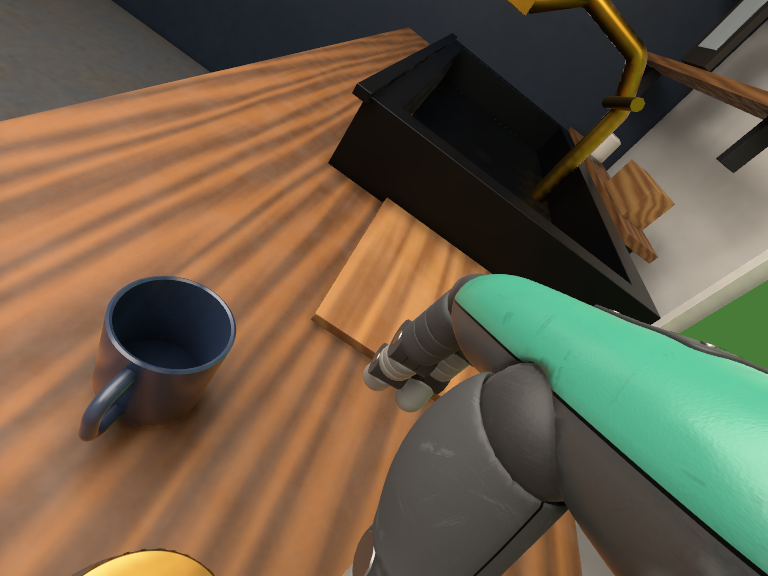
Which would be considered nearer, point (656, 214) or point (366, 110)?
point (366, 110)

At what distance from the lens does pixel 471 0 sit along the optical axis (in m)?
2.367

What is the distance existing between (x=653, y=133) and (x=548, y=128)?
0.928 meters

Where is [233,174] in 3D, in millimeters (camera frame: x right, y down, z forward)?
(-223, -168, 622)

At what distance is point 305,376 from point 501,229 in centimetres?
50.2

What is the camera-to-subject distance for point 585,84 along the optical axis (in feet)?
8.063

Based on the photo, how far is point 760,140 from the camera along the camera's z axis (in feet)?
4.171

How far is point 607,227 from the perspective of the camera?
1090mm

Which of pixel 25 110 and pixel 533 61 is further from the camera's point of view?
pixel 533 61

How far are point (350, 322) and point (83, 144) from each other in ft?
1.257

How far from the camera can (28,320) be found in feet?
1.135

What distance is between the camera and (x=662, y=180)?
2.082 m

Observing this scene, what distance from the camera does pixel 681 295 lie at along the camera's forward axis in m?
1.538

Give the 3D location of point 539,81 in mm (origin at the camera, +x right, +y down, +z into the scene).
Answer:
(927, -1231, 2504)

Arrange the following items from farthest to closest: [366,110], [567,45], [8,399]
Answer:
[567,45] > [366,110] > [8,399]

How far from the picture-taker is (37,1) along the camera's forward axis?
2372 mm

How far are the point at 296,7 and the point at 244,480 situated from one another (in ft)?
9.715

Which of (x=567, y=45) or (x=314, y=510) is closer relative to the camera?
(x=314, y=510)

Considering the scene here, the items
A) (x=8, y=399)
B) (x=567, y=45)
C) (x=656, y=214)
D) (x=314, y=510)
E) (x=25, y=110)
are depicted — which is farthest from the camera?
(x=567, y=45)

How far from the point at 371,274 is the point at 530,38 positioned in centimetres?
242.1

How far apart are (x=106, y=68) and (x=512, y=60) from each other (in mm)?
2302

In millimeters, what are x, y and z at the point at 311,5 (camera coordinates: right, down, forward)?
(-443, -1728, 2568)

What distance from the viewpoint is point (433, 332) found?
17.6cm
